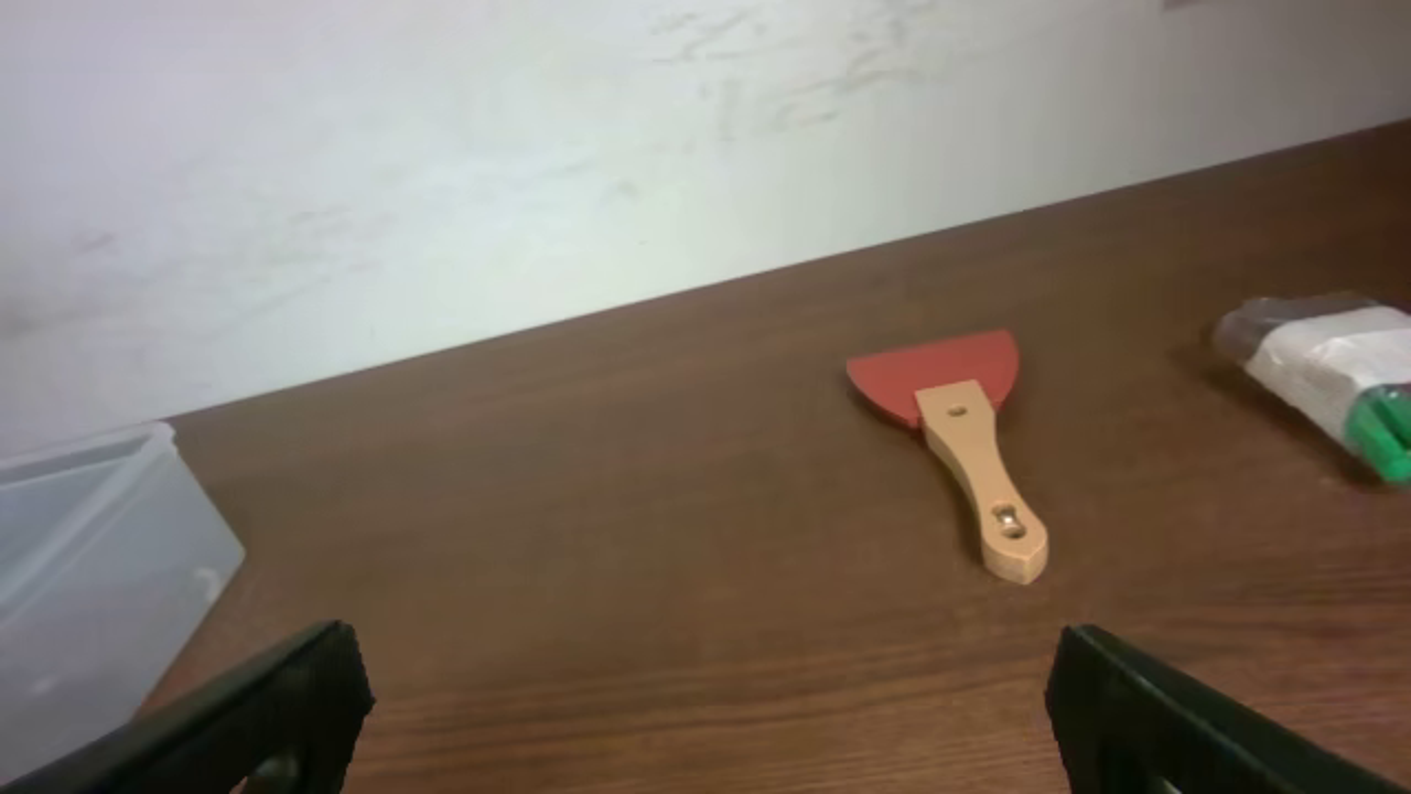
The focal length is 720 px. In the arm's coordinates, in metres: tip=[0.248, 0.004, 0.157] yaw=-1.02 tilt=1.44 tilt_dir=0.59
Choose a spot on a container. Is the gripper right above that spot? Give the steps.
Container: at (120, 548)
Spot straight below the gripper: below the image
Gap right in the image ≈ -0.334 m
Gap up in the image ≈ 0.199 m
Image right, in the arm's axes = (cos(yaw), sin(yaw)) = (cos(-1.02), sin(-1.02)) = (0.523, -0.852)
Image up, in the arm's axes = (-sin(yaw), cos(yaw)) = (0.852, 0.523)
Move = gap right × image right + gap up × image up = -0.334 × (0.523, -0.852) + 0.199 × (0.852, 0.523) = (-0.005, 0.389) m
New position = tip + move = (0.248, 0.004) + (-0.005, 0.389) = (0.243, 0.393) m
Distance to move = √((-0.005)² + 0.389²) = 0.389 m
Lined up (within 0.02 m)? 0.389 ≥ 0.02, so no
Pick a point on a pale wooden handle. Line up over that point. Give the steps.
Pale wooden handle: at (957, 415)
Spot straight below the gripper: below the image
Gap right in the image ≈ 0.096 m
Gap up in the image ≈ 0.245 m
Image right, in the arm's axes = (cos(yaw), sin(yaw)) = (cos(-1.02), sin(-1.02)) = (0.523, -0.852)
Image up, in the arm's axes = (-sin(yaw), cos(yaw)) = (0.852, 0.523)
Move = gap right × image right + gap up × image up = 0.096 × (0.523, -0.852) + 0.245 × (0.852, 0.523) = (0.259, 0.046) m
New position = tip + move = (0.248, 0.004) + (0.259, 0.046) = (0.507, 0.050) m
Distance to move = √(0.259² + 0.046²) = 0.263 m
Lined up before the move (within 0.02 m)? 0.263 ≥ 0.02, so no
